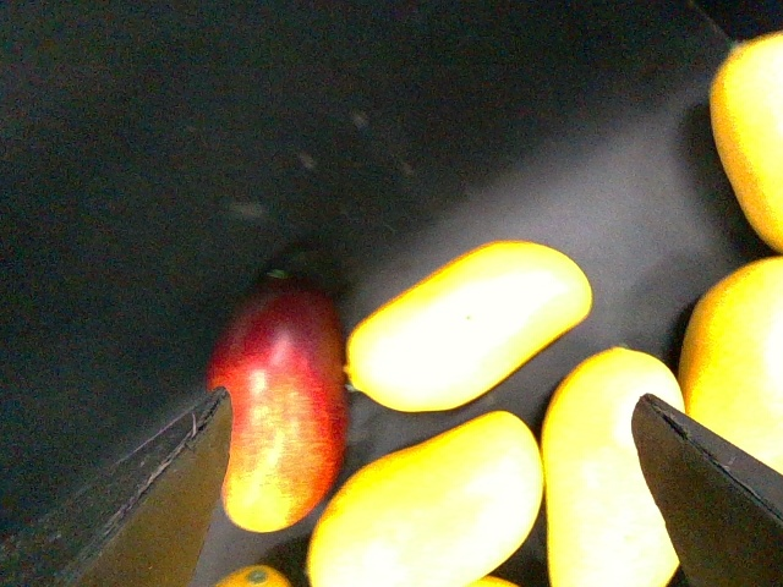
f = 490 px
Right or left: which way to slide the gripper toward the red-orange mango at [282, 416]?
Left

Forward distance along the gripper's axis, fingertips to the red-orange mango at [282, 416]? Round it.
8 cm

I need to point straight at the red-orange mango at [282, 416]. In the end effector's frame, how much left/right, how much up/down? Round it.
Left: 6 cm and down: 8 cm

